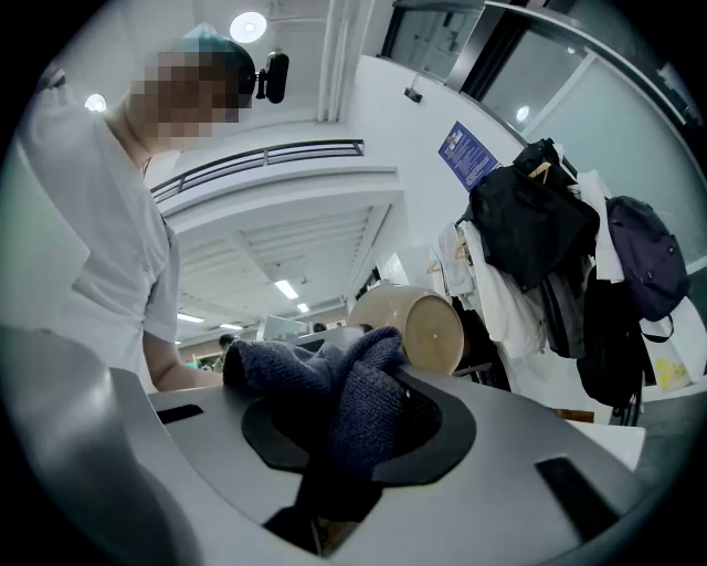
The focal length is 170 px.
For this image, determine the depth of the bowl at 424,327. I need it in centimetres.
11.9 centimetres
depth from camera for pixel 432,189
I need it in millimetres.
1248 millimetres
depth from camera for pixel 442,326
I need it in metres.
0.124 metres
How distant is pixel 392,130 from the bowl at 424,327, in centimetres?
217.3 centimetres
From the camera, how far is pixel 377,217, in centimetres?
225.8 centimetres
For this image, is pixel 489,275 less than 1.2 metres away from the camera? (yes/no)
yes
